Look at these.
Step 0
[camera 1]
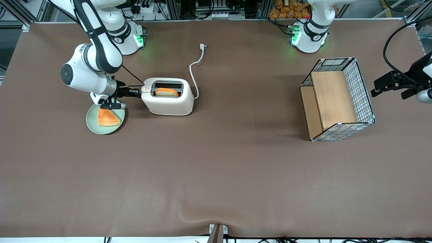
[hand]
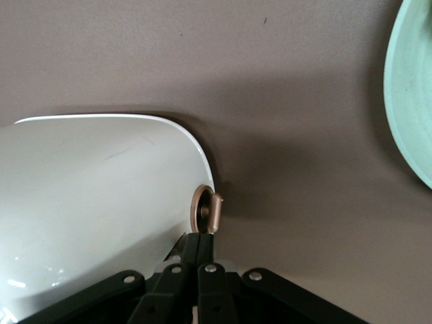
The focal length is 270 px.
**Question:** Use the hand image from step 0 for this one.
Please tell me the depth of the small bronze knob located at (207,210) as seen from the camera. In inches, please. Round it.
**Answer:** 7

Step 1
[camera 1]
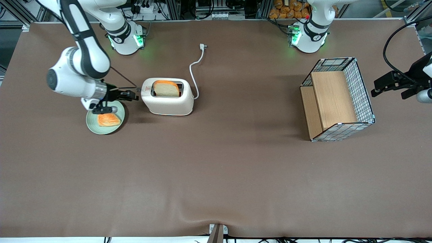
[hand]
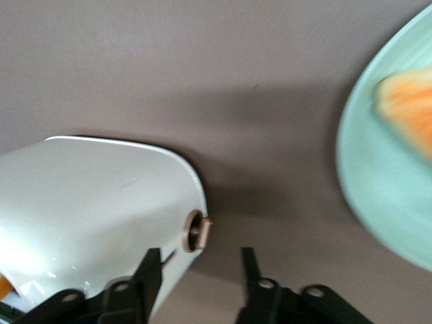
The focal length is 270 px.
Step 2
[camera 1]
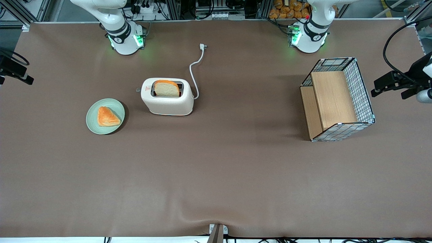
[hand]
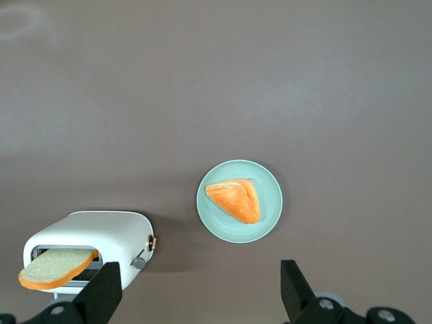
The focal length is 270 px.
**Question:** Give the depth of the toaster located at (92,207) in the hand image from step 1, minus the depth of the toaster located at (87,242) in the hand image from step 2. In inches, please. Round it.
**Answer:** -14

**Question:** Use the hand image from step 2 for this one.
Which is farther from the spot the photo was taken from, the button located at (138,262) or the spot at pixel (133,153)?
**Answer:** spot at pixel (133,153)

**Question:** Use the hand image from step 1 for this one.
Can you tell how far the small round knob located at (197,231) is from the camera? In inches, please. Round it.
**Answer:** 9

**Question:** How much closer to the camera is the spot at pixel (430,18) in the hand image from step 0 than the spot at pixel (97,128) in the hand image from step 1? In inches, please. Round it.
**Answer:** 6

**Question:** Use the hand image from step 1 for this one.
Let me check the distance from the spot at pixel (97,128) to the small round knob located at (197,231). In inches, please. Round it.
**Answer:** 7

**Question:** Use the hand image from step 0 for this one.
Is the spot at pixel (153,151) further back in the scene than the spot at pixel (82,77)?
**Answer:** No.

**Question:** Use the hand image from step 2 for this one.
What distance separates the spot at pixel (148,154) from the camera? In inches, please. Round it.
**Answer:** 26

